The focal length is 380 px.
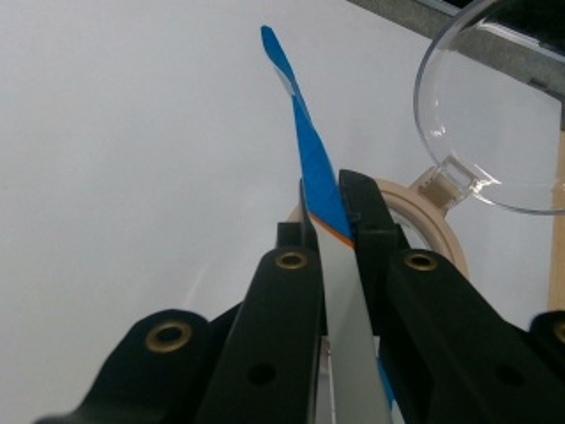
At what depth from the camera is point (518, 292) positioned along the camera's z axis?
256 millimetres

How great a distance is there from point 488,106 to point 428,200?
0.684ft

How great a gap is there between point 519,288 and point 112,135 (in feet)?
0.97

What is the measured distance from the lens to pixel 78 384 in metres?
0.20

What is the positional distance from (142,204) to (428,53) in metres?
0.18

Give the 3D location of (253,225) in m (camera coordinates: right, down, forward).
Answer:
(-0.018, 0.008, 0.245)

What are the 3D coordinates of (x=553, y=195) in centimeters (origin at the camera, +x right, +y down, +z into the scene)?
(9.8, -0.6, 13.1)

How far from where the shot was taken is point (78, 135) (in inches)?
9.87

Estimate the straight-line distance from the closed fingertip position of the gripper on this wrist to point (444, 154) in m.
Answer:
0.07

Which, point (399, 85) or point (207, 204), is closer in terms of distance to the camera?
point (207, 204)

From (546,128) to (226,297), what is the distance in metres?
0.30

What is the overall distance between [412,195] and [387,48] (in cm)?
21.3

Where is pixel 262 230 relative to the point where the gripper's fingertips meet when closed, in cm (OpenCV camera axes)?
(-3.0, 1.0, 13.4)

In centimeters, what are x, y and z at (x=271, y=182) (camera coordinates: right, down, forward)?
(-0.7, -2.0, 25.8)

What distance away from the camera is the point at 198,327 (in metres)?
0.07

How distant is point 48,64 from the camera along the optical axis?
26.7cm

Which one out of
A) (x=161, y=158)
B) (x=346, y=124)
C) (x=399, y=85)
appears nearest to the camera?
(x=161, y=158)

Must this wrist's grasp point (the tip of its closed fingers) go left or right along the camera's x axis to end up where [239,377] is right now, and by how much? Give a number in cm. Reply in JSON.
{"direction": "left", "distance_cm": 2.4}

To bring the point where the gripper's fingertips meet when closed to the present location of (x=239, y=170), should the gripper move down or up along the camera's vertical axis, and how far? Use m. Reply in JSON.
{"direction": "up", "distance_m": 0.030}

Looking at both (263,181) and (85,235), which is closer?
(85,235)

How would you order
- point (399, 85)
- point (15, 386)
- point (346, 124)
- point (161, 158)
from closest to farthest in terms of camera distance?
point (15, 386)
point (161, 158)
point (346, 124)
point (399, 85)

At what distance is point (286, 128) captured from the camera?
10.90 inches

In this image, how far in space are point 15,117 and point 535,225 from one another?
0.37 metres

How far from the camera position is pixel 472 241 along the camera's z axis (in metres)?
0.27

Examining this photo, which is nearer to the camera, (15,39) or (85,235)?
(85,235)

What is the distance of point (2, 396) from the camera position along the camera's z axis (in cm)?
19.3

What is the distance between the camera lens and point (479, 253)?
0.26 meters
